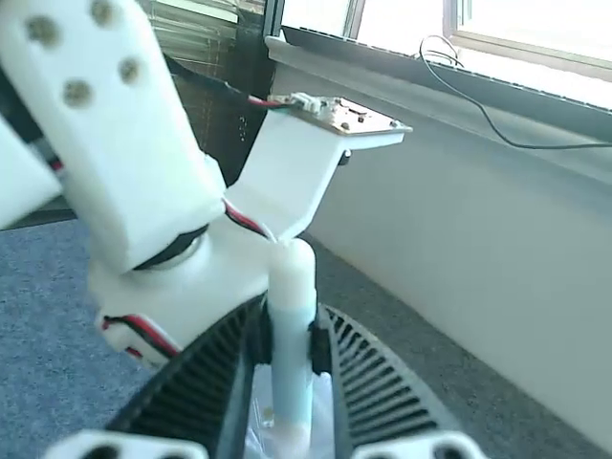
Please tell me the depth of the spot at pixel (302, 56) as seen from the camera. Answer in mm.
about 587 mm

Of the spot at pixel (491, 120) and the spot at pixel (376, 327), which one is farther from the camera?
the spot at pixel (376, 327)

Estimate the distance from the camera to the spot at pixel (492, 146). Answer in mm.
about 437 mm

